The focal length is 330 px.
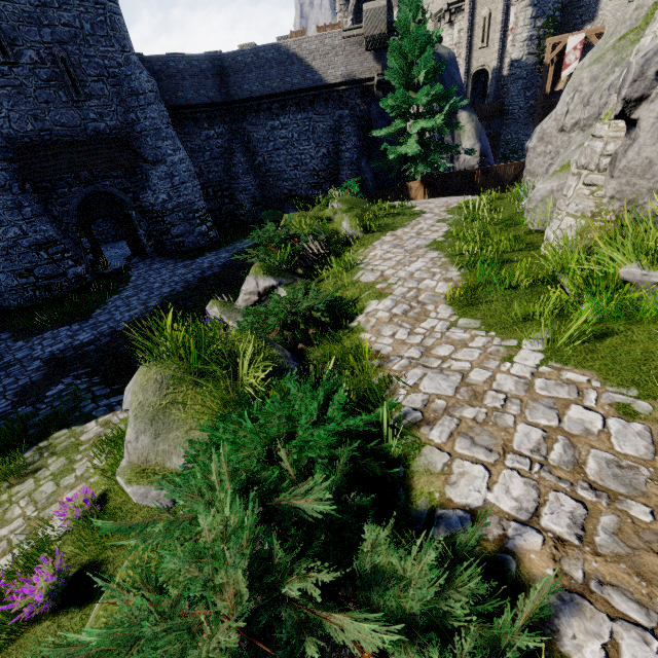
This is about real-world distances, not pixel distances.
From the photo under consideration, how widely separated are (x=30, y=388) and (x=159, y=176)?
47.8 ft

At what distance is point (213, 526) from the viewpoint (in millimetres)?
1861

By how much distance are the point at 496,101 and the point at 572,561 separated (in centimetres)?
4128

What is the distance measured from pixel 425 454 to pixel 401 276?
4.69m

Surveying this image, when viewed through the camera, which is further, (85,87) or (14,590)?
(85,87)

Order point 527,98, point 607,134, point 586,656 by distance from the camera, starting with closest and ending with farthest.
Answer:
point 586,656 < point 607,134 < point 527,98

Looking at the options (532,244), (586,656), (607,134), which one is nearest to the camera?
(586,656)

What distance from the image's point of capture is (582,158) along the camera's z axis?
6133 millimetres

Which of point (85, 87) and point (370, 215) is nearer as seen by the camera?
point (370, 215)

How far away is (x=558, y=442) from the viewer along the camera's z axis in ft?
9.57

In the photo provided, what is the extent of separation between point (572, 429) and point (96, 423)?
351 inches

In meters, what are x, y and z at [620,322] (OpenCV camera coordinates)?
(3.72, -0.09, 4.20)

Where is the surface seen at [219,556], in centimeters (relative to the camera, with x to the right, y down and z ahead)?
(-58, 120, 174)

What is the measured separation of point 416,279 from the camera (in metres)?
6.82

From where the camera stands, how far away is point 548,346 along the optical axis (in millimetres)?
4141

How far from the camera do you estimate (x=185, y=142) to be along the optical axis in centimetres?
2258

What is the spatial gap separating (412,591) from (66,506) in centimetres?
567

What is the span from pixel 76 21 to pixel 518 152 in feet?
120

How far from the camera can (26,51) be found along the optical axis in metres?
14.6

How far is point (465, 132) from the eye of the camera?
22375 millimetres

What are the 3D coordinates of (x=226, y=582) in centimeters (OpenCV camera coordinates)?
(-52, 129, 168)

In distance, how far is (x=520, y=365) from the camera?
3.91 m

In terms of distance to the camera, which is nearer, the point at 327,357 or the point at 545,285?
the point at 327,357
